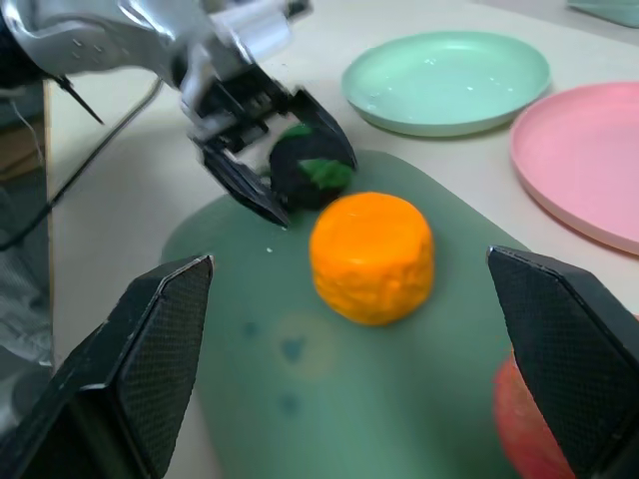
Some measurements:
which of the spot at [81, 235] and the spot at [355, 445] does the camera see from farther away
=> The spot at [81, 235].
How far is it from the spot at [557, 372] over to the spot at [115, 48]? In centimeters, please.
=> 29.2 centimetres.
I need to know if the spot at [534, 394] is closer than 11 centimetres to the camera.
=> Yes.
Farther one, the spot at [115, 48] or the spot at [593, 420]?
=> The spot at [115, 48].
